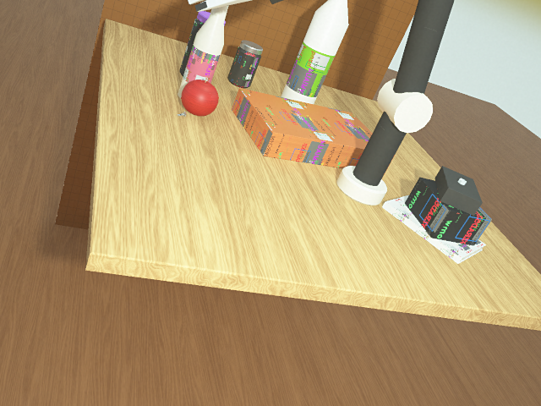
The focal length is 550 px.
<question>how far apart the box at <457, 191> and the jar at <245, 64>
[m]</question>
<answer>0.62 m</answer>
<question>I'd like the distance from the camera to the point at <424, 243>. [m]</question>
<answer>1.03 m</answer>
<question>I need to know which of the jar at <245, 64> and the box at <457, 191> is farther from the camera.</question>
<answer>the jar</answer>
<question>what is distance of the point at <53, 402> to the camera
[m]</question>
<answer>1.30 m</answer>
